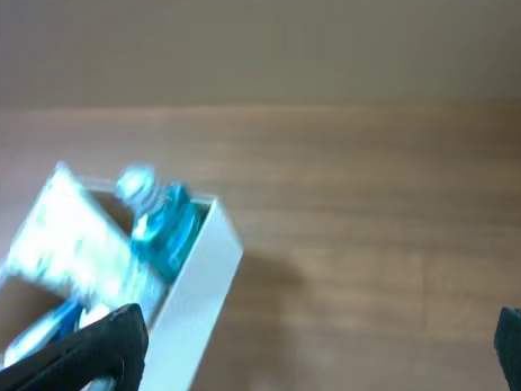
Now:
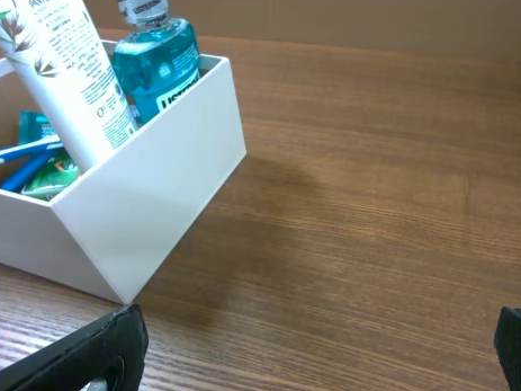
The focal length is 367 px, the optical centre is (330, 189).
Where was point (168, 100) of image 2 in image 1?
[177, 257]
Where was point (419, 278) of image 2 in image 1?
[389, 362]
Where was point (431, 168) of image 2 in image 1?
[396, 247]
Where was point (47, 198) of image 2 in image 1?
hidden
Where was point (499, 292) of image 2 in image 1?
[449, 367]
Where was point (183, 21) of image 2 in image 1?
[177, 189]
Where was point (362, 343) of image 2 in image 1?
out of view
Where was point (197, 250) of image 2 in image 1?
[218, 359]
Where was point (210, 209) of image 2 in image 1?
[221, 315]
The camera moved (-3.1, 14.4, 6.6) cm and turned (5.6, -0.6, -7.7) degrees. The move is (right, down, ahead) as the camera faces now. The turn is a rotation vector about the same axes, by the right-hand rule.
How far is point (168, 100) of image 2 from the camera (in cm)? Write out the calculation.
Same point in image 1: (177, 257)
Lens distortion: small
With the camera's turn undone = (177, 257) rotated by (-5.6, 0.6, 7.7) degrees = (168, 273)
Parallax in y = 273 - 100 = 173 px
Pixels from centre = 273 - 189 = 84 px
Depth = (focal length × move down - pixels from centre × move ahead) / parallax = (367 × 14.4 - 84 × 6.6) / 173 = (5284.8 - 554.4) / 173 = 4730.4 / 173 = 27.3 cm
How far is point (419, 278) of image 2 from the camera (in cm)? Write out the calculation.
Same point in image 1: (389, 362)
Lens distortion: small
With the camera's turn undone = (389, 362) rotated by (-5.6, 0.6, 7.7) degrees = (369, 415)
Parallax in y = 415 - 278 = 137 px
Pixels from centre = 415 - 189 = 226 px
Depth = (focal length × move down - pixels from centre × move ahead) / parallax = (367 × 14.4 - 226 × 6.6) / 137 = (5284.8 - 1491.6) / 137 = 3793.2 / 137 = 27.7 cm
